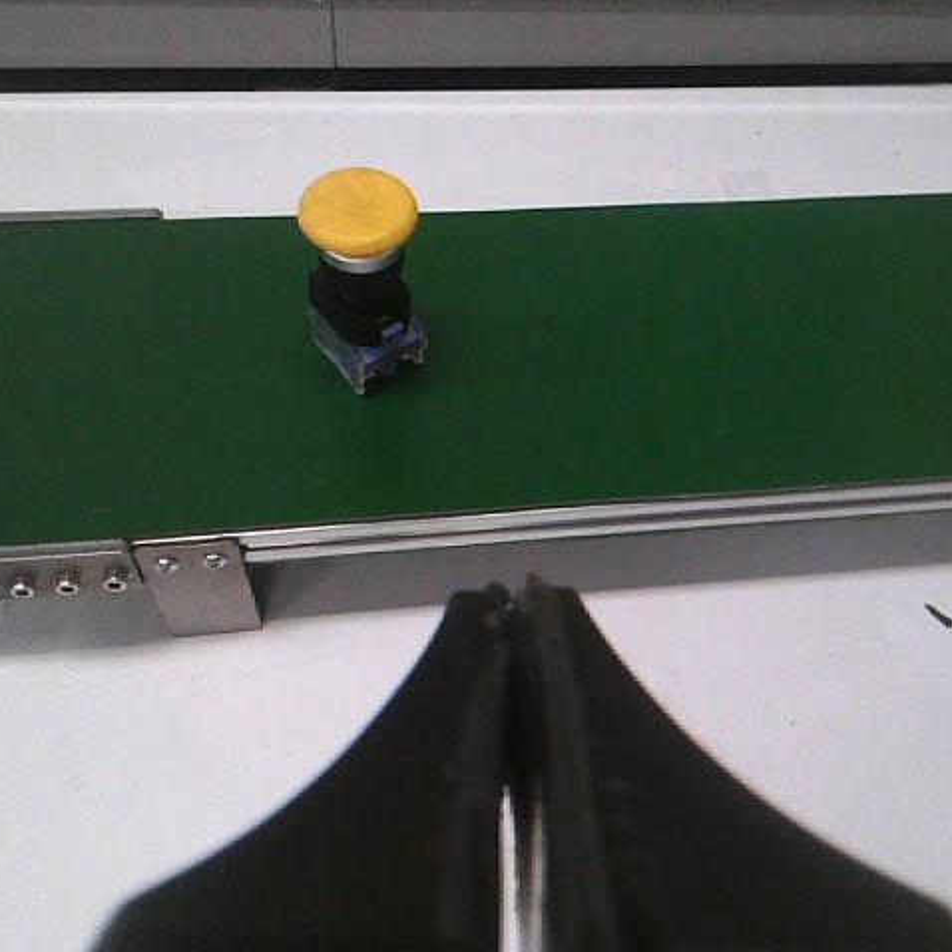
For the log: distance between the yellow button @ [357, 214] and the metal bracket @ [198, 578]? (in meters) Answer: 0.137 meters
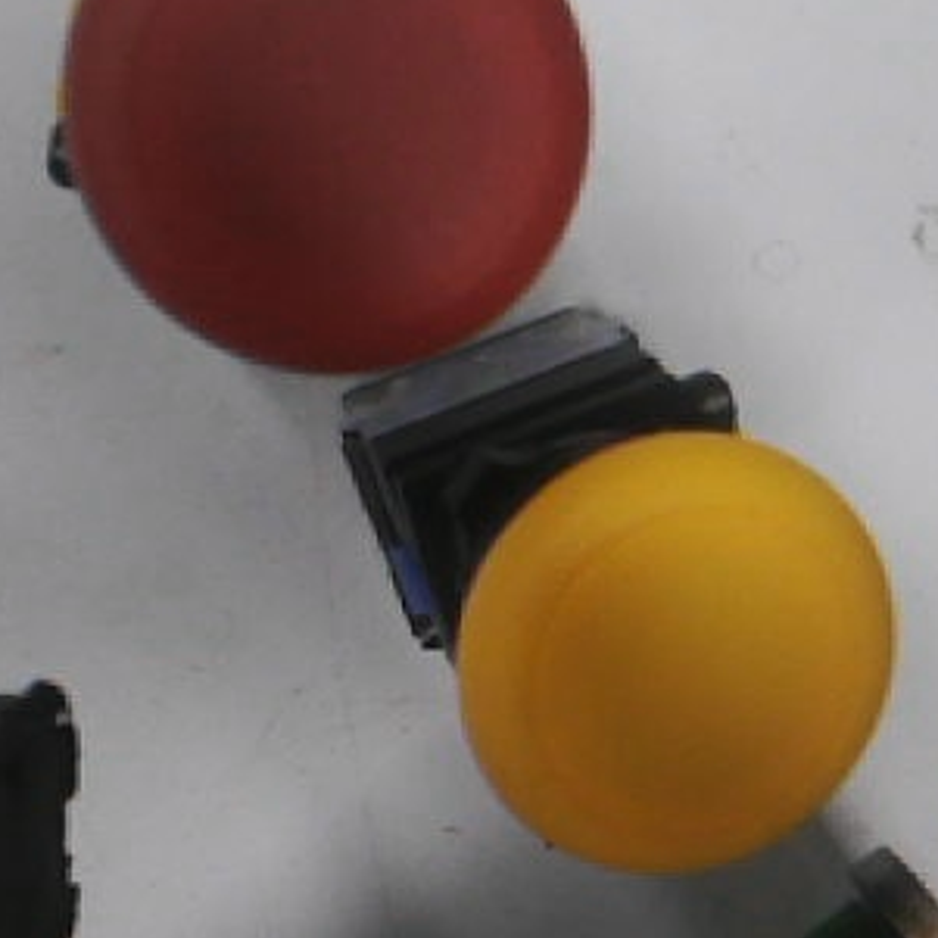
For the log: distance between the red button @ [331, 101] and the yellow button @ [677, 624]? (in meters) Answer: 0.050 meters
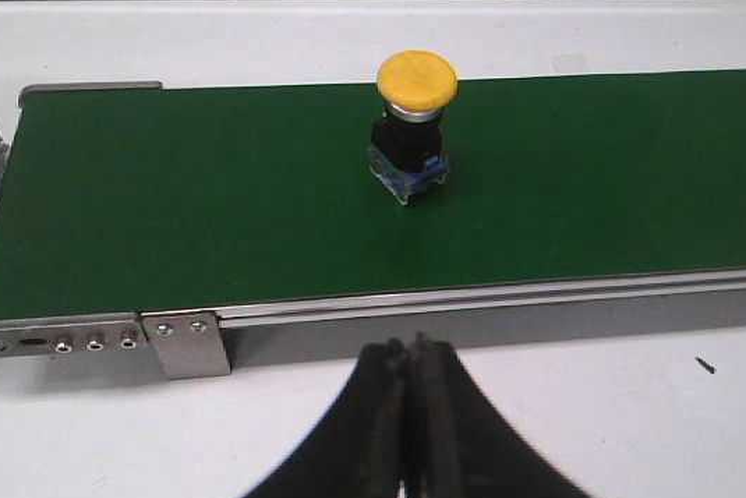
For the log: distance between the metal bracket @ [186, 339] and the yellow button @ [414, 80]? (in meters) Answer: 0.168 meters
